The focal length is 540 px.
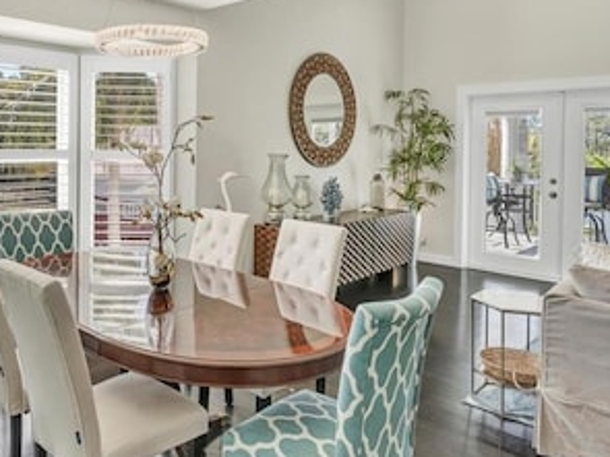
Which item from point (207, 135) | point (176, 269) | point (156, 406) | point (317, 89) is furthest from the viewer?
point (317, 89)

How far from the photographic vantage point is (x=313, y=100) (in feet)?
18.5

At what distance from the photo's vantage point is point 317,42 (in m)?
5.60

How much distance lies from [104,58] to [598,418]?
3.83 metres

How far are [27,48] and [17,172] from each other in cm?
94

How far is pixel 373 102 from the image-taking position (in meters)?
6.53

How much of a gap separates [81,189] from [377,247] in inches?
114

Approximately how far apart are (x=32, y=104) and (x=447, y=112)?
4.75m

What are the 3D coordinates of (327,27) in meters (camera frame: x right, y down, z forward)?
(0.22, -2.17, 5.70)

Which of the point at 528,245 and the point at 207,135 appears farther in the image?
the point at 528,245

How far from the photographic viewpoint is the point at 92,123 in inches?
162

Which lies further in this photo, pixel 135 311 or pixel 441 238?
pixel 441 238

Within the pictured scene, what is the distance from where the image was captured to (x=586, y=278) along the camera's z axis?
2739mm

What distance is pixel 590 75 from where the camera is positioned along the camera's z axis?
579cm

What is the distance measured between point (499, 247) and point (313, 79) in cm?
292

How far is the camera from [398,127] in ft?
22.8

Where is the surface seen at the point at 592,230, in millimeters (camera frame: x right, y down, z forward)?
(2817, -52, 6100)

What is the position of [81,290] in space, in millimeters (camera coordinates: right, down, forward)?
(-1090, 293, 2559)

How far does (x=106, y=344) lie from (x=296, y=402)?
748 millimetres

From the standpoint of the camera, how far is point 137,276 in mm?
2843

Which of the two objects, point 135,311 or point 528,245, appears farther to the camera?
point 528,245

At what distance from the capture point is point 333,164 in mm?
5981

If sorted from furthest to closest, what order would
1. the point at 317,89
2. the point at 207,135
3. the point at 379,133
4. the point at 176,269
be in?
the point at 379,133 → the point at 317,89 → the point at 207,135 → the point at 176,269
